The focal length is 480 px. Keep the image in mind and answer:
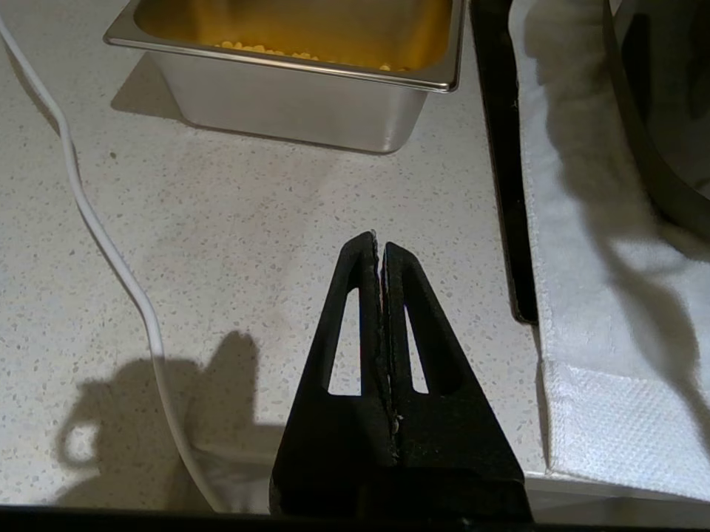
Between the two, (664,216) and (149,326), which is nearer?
(149,326)

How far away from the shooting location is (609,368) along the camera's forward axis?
0.320 m

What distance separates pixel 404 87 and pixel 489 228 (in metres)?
0.129

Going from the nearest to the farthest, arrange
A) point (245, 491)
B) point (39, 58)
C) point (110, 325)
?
point (245, 491)
point (110, 325)
point (39, 58)

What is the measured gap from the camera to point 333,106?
0.364 m

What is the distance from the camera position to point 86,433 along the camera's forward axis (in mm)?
264

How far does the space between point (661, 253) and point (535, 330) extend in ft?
0.404

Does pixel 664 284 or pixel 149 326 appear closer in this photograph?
pixel 149 326

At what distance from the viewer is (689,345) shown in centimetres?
33.2

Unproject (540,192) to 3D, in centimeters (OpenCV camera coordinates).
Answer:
(15.0, -6.0, 40.0)

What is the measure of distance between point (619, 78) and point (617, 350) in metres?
0.260

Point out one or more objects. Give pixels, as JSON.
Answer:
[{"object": "white cable", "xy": [109, 247]}]

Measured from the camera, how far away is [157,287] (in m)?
0.320

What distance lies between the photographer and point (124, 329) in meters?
0.300

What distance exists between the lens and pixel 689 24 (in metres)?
0.344

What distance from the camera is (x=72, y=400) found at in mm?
273

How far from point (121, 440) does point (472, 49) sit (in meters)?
0.494

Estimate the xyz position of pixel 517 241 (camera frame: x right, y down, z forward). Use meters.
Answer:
(0.125, -0.019, 0.378)
